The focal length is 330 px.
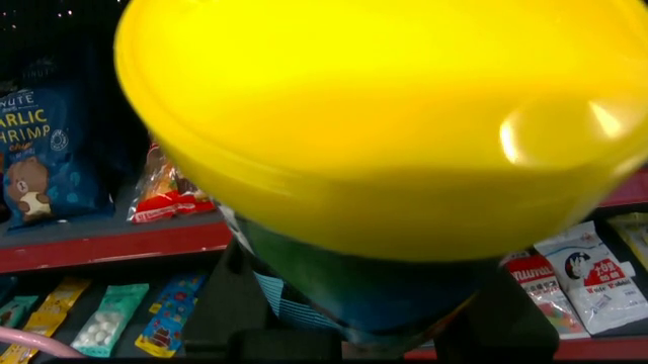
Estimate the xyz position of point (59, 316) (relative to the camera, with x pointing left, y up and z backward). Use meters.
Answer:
(0.864, -0.411, -1.048)

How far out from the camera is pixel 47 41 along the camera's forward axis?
644 mm

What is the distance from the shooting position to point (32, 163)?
573mm

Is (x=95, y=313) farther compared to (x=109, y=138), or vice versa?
(x=95, y=313)

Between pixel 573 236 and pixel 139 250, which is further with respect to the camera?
pixel 573 236

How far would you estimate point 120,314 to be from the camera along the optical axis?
3.052 feet

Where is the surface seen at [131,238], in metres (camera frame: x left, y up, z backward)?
(0.310, -0.077, -0.515)

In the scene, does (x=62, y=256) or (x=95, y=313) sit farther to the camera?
(x=95, y=313)

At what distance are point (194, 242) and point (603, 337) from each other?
2.526 ft

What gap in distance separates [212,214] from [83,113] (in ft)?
1.228

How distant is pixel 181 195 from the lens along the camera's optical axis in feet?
1.656

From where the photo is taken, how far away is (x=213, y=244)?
482 millimetres

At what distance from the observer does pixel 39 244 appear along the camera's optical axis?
21.81 inches

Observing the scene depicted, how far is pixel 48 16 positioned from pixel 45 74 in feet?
0.352

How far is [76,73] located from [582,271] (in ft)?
3.652

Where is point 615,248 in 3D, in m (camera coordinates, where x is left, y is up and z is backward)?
(-0.635, -0.129, -0.723)

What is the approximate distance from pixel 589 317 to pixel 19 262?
3.489ft

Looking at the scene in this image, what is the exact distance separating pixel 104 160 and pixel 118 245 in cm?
25.2

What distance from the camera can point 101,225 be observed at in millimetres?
569

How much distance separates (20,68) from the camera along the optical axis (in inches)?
25.28

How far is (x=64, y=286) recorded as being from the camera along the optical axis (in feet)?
3.687
